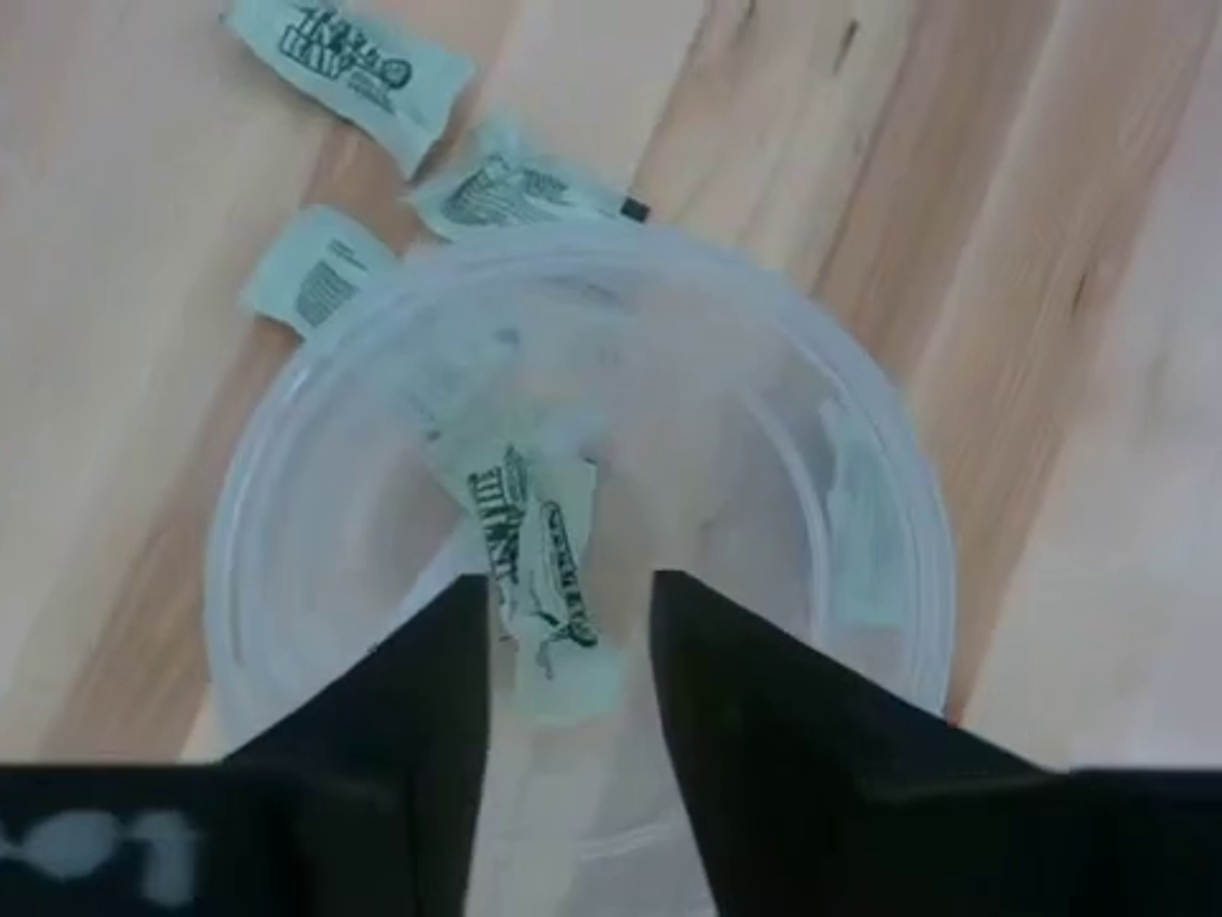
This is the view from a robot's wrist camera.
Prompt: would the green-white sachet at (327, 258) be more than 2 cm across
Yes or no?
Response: yes

